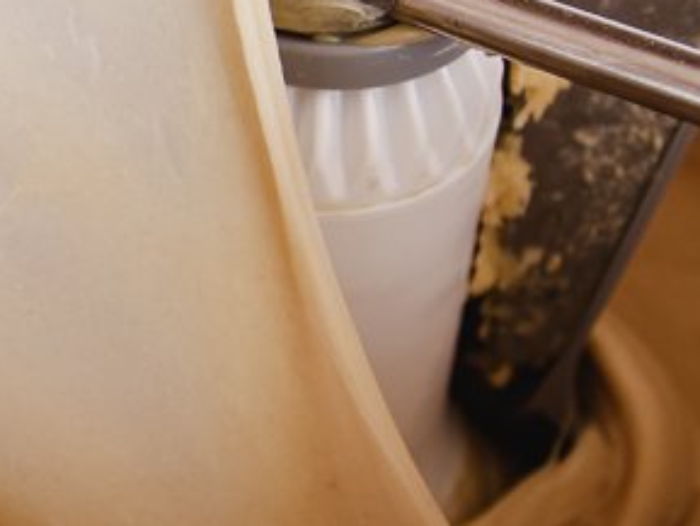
I'd like the distance from the camera to the stainless steel hook shaft at (667,88). Reply in plain English. -> It's about 0.292 m away.
From the camera's point of view, which is nearer: the spot at (582,124) or the spot at (538,25)? Reply in plain English. -> Looks like the spot at (538,25).
Camera-to-white plastic shaft at (405,226) range? Reply in plain English. -> Looks like 0.356 m.
Tell me how far into the scene the spot at (538,430) sits, measured from the camera. Reply in plain English. -> Roughly 0.447 m from the viewpoint.
how far apart the white plastic shaft at (405,226) and the stainless steel hook shaft at (667,88)
Reply in plain English. -> About 0.075 m apart.
How far does the spot at (422,178) lie from the point of view of this shot? Reply in plain English. -> 0.352 m, roughly.
Using depth, how far is the spot at (538,25) from the spot at (538,430)? Reply in plain English. -> roughly 0.171 m
